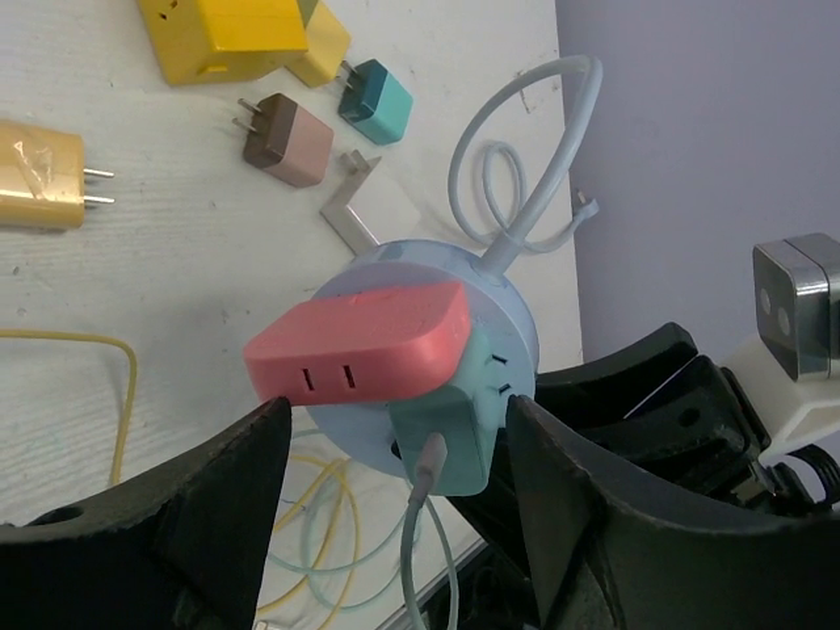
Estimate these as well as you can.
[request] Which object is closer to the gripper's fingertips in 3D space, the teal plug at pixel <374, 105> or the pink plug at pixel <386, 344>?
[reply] The pink plug.
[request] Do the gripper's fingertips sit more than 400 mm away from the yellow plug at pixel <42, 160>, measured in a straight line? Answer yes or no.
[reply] No.
